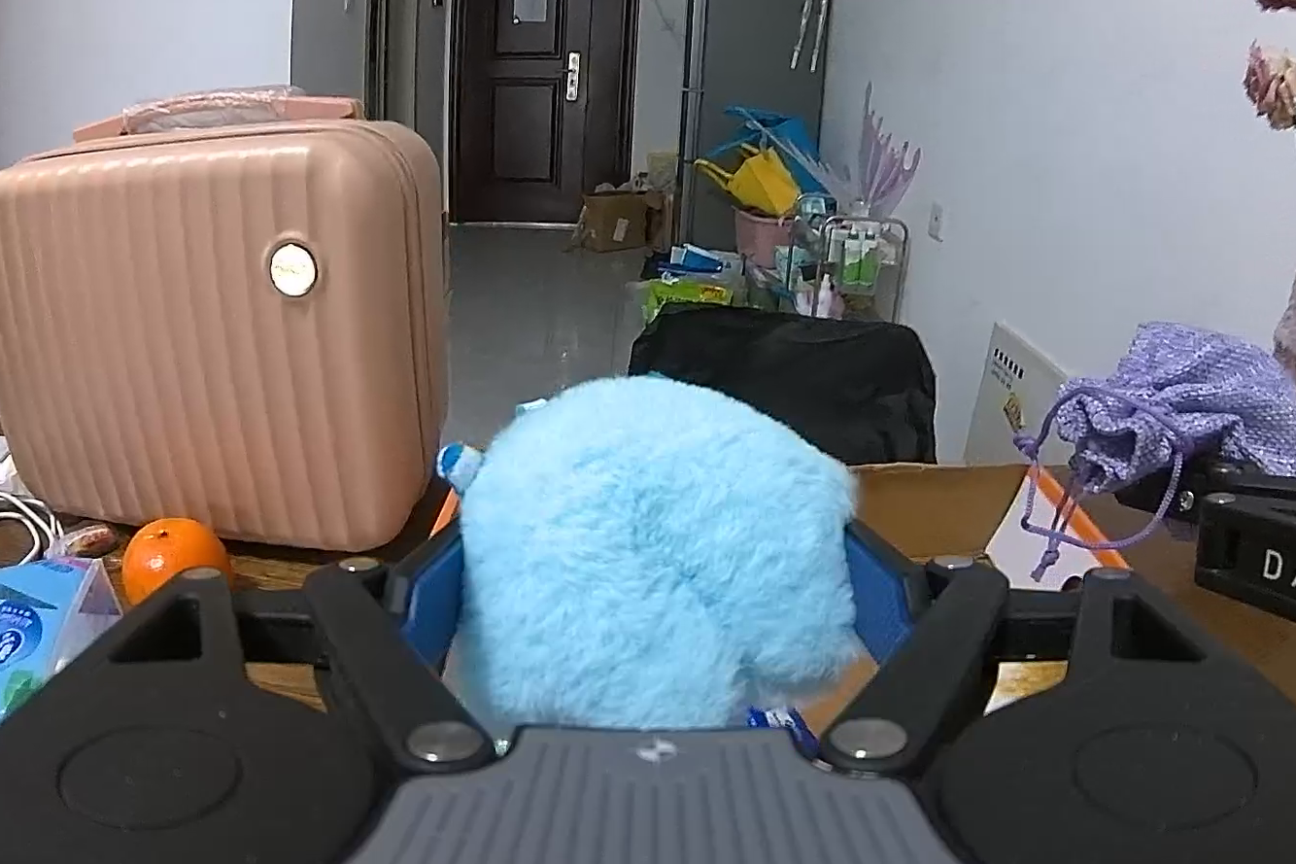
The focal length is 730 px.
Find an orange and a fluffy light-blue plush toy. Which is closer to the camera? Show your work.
Orange: at (169, 544), depth ≈ 29.7 cm
Fluffy light-blue plush toy: at (655, 558), depth ≈ 12.3 cm
Compare the depths: 12.3 < 29.7
Closer: fluffy light-blue plush toy
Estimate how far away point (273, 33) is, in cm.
211.5
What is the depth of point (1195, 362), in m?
0.153
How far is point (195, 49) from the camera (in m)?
2.093
